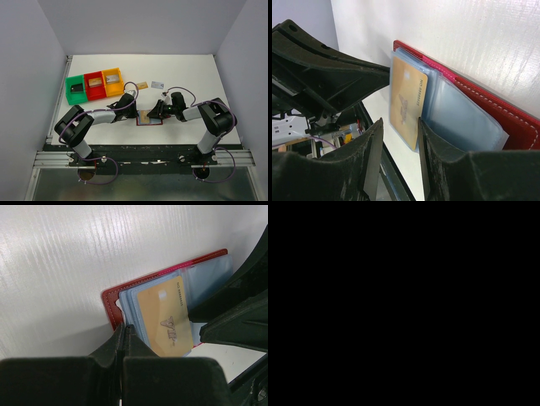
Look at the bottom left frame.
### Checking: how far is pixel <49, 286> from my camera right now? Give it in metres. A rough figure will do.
0.12 m

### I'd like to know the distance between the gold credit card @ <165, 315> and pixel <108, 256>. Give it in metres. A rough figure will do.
0.08 m

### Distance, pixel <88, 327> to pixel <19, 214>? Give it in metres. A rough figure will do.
0.09 m

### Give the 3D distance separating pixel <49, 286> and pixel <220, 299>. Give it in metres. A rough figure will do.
0.16 m

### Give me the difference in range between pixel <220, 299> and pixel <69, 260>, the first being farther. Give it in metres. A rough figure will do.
0.05 m

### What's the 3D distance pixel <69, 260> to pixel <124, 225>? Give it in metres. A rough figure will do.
0.05 m

